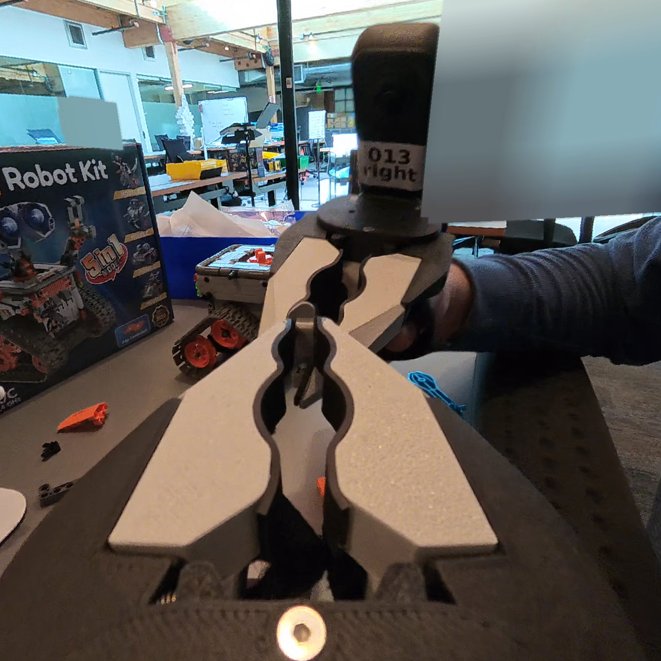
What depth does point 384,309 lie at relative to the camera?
0.173 metres

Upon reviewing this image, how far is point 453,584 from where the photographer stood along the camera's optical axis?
56mm

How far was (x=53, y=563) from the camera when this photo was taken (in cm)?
5.5

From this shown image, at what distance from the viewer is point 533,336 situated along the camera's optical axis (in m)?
0.359

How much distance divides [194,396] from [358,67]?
7.15 inches

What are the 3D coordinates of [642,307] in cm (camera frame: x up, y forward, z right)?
(1.6, 34.4, 25.6)

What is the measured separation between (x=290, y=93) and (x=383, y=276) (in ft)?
5.146

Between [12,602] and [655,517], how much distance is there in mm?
363

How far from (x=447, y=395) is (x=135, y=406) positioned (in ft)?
0.981

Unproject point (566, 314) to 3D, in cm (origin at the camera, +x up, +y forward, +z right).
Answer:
(1.1, 35.0, 19.9)

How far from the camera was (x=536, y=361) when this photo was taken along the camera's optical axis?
1.306ft

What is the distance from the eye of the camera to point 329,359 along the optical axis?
110mm

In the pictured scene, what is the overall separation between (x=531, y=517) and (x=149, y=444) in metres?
0.074

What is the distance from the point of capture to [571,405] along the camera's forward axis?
13.20 inches

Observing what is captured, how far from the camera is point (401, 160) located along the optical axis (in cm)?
23.0

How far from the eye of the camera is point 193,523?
0.062m

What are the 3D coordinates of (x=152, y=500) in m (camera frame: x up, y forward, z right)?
(-0.031, 0.066, -0.032)
